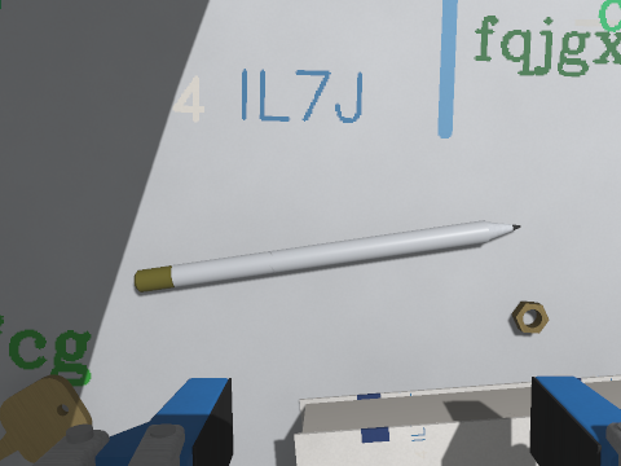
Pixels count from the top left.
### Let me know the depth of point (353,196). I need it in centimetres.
The camera is 18 centimetres from point (353,196).

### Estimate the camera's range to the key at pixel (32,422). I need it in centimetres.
The camera is 19 centimetres from the key at pixel (32,422).

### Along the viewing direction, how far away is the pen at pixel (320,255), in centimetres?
Somewhere near 18 centimetres.

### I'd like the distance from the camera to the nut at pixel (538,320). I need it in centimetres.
The depth is 18 centimetres.

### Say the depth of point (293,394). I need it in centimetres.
Close to 19 centimetres.

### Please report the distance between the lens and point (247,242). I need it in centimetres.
Its depth is about 19 centimetres.

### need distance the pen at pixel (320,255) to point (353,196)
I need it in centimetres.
~2 centimetres

